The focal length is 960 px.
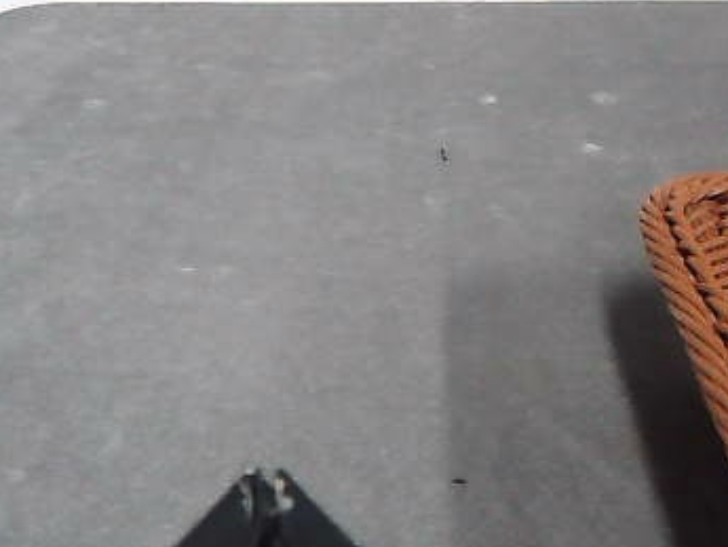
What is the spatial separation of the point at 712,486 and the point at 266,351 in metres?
0.158

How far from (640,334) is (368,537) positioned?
0.149 meters

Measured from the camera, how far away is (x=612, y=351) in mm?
368

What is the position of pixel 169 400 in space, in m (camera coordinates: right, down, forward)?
(-0.070, 0.046, 0.338)

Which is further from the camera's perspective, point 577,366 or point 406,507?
point 577,366

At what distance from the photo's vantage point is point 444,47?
662 millimetres

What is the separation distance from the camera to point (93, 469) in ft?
1.002

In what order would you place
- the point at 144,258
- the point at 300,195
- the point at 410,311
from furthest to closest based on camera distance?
the point at 300,195 > the point at 144,258 > the point at 410,311

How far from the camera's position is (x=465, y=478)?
0.308 m

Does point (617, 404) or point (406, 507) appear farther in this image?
point (617, 404)

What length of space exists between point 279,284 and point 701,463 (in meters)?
0.176

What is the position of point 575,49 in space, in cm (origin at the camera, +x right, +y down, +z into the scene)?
(13.7, -14.6, 65.4)

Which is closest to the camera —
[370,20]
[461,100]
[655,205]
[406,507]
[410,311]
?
[406,507]

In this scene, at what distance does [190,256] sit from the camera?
422 mm

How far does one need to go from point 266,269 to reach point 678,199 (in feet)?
0.551

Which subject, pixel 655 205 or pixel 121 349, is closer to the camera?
pixel 655 205

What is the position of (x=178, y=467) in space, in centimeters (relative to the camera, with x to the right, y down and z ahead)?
(-6.1, 6.4, 30.8)

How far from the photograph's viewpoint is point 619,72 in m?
0.617

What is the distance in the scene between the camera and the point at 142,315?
38.2 cm

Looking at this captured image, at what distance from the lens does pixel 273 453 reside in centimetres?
31.5

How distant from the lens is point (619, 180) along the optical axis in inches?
19.26

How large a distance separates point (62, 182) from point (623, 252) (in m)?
0.275

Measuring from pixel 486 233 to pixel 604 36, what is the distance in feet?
0.950
